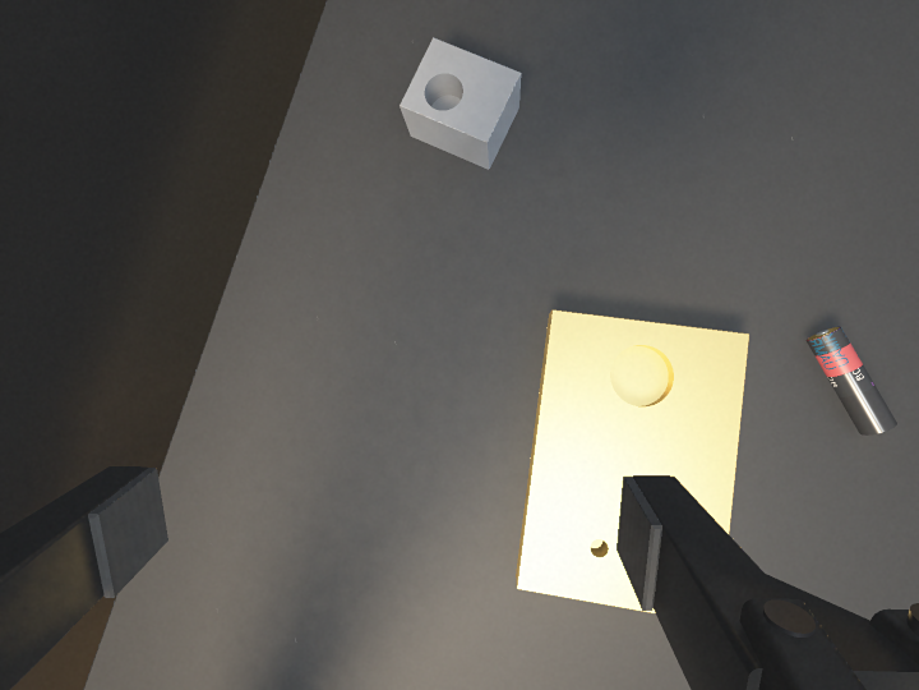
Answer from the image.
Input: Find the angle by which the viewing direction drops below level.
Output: 83 deg
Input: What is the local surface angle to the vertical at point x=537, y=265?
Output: 90 deg
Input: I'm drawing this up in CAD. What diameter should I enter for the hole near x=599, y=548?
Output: 0.012 metres
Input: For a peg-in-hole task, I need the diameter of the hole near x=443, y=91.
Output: 0.026 metres
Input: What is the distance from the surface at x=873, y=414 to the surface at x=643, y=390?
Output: 0.141 metres
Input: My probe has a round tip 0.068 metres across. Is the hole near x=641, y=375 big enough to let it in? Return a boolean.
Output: false
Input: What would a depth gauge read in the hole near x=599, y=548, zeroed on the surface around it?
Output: 0.019 metres
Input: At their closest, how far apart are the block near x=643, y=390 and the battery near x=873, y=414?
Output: 0.044 metres
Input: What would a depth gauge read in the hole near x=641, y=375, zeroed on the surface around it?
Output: 0.011 metres
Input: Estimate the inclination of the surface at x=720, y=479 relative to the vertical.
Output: 90 deg
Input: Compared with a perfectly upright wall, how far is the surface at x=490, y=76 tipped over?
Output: 90 deg
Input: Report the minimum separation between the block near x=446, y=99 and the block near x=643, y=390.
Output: 0.118 metres
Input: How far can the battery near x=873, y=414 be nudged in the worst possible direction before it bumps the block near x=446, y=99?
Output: 0.251 metres
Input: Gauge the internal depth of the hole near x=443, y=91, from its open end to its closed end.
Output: 0.026 metres
